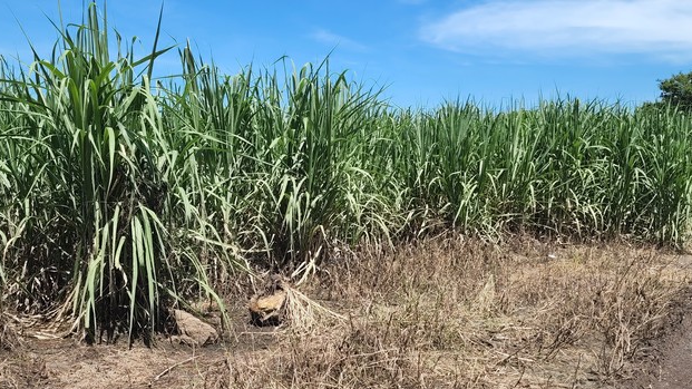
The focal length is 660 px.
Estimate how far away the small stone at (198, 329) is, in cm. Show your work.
Edges: (172, 314), (218, 337)
Real size ≈ 26.6 cm
Apparent size = sqrt((218 - 172)^2 + (337 - 314)^2) = 51 px
Distance from the camera = focal length * real size / apparent size = 660 * 26.6 / 51 = 344.2 cm
